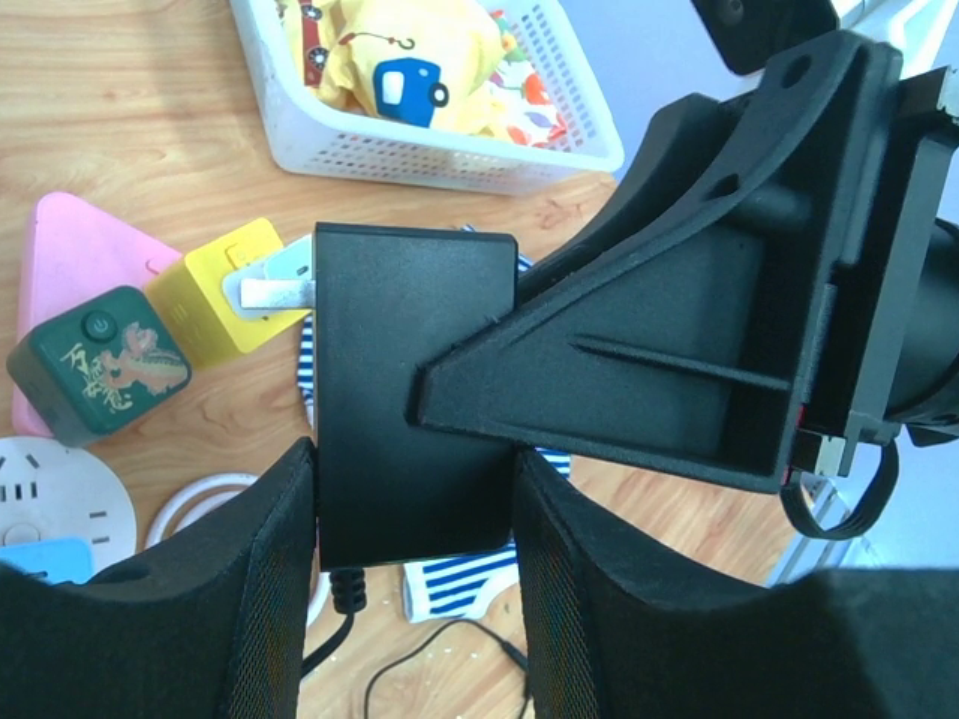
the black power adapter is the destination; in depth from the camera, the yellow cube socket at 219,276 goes closer
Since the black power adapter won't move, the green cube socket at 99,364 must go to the right in the image to meet it.
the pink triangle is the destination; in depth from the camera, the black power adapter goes farther
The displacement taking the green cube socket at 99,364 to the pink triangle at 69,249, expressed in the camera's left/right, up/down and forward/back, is 5 cm to the left, 6 cm up and 6 cm forward.
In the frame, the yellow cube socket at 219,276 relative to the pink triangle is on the right.
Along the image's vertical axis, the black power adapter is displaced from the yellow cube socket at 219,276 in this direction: down.
